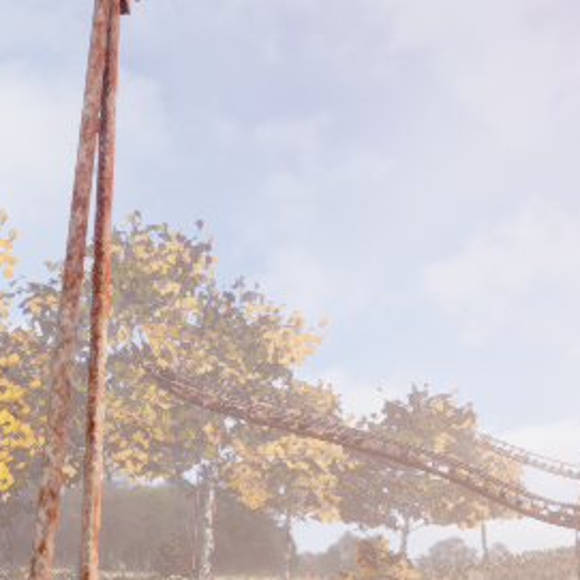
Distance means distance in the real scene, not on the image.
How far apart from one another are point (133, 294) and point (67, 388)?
74.1 m

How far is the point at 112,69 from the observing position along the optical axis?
1305mm

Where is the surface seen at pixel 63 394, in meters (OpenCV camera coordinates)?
(-0.32, 0.15, 0.91)

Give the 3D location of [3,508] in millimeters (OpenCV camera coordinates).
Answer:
(-27590, 21014, 59898)

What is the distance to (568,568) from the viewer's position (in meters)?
69.8

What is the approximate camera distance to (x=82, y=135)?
3.70 ft

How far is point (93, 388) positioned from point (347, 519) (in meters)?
73.7

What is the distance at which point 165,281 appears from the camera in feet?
246

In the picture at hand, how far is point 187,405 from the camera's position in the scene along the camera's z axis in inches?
2585

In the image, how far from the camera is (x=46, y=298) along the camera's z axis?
244 feet

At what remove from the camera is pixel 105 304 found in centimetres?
115

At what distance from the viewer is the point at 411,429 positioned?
216 feet

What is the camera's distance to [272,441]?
7248 cm

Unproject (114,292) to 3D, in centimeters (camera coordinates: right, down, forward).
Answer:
(-1887, 61, 7094)

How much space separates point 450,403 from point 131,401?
31.9 metres
